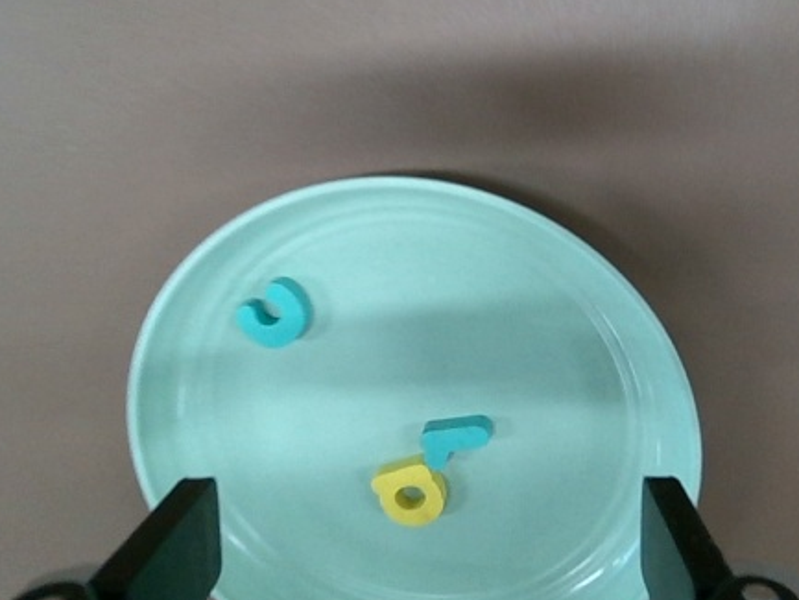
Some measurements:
> Sideways and up-down adjustment to point the claw at the plate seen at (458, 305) in cm? A rough figure will do.
0 to the right / 3 up
> How far in the gripper's pointing direction does the plate lie beyond the fingertips in cm? A rough figure will do.
8
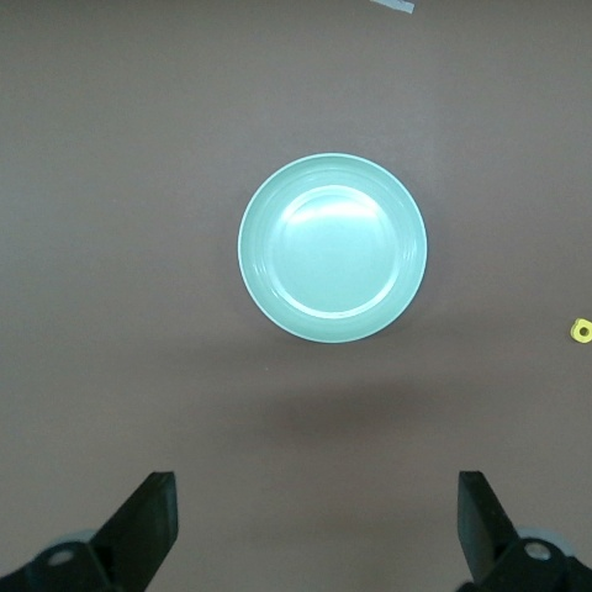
> How far in the gripper's pointing direction does the plate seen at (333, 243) lie beyond the fingertips in cm? A rough figure will do.
37
